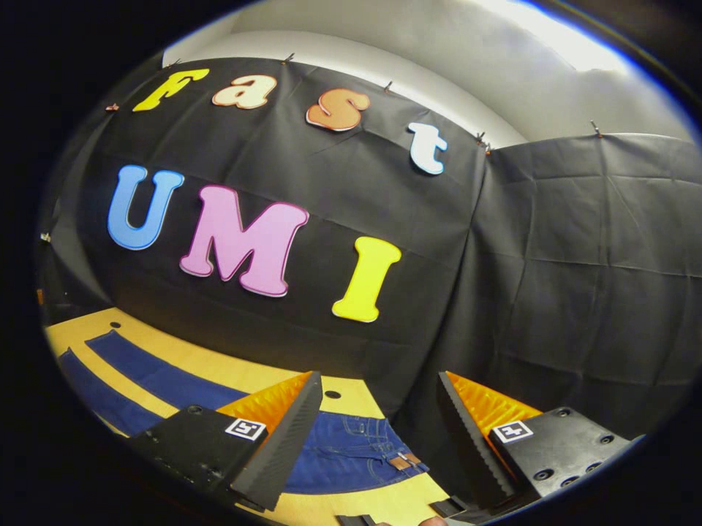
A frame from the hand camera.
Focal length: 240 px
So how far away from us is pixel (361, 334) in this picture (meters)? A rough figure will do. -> 0.80m
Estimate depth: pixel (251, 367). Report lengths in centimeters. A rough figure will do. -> 68cm
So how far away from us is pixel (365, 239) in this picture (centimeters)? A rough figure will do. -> 80cm
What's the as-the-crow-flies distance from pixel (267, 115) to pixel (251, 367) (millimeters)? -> 1106mm
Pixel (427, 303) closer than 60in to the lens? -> Yes
